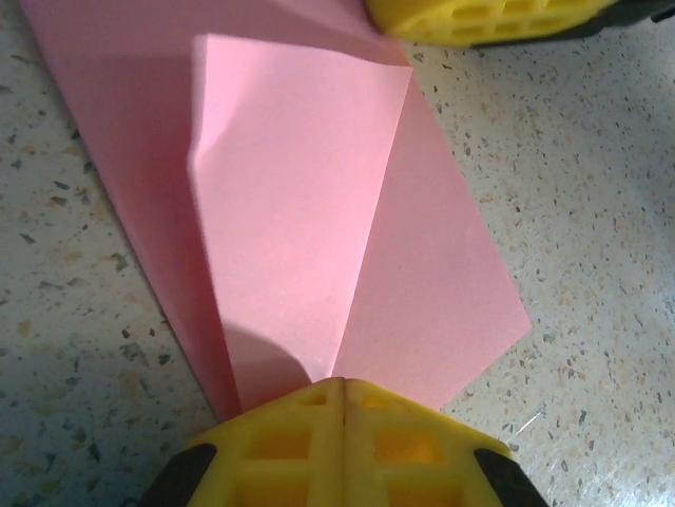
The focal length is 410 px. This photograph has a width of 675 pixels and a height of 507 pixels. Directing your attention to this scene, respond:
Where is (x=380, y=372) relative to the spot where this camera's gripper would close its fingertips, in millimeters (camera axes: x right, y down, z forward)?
(10, -4, 11)

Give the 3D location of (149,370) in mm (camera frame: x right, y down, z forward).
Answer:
(-37, 23, 80)

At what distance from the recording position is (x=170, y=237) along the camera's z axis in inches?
3.39

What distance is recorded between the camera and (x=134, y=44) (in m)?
0.091

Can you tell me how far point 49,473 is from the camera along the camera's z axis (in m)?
0.070

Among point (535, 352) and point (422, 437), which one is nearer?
point (422, 437)

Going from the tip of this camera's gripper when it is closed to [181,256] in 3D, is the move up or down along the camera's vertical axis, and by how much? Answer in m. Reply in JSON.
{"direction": "up", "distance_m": 0.034}

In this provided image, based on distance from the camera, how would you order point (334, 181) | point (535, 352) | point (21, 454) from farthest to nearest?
point (535, 352), point (334, 181), point (21, 454)

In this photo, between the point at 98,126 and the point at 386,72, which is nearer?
the point at 98,126

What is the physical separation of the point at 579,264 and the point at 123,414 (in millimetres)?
152

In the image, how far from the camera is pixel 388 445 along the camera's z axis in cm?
7.2

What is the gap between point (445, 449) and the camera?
63 mm

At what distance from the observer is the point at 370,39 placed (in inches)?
4.94

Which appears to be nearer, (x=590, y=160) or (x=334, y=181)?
(x=334, y=181)

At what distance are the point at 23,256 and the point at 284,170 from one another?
0.056 metres

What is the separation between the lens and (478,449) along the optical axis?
6.2 centimetres

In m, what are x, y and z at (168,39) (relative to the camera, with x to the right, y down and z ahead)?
(-0.039, -0.050, 0.095)

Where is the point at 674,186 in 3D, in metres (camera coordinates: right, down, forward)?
(0.166, -0.033, 0.200)

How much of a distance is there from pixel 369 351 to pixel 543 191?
0.095 m

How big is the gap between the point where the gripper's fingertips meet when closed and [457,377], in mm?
39

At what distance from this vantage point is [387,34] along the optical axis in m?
0.126

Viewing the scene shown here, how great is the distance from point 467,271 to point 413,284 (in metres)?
0.022

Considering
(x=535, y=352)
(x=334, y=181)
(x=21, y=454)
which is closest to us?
(x=21, y=454)

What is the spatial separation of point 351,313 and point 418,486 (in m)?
0.049

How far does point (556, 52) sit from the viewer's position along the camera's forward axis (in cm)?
17.5

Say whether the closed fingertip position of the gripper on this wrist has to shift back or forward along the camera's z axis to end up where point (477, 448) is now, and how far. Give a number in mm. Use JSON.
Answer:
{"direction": "back", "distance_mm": 30}

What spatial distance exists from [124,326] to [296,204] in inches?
1.81
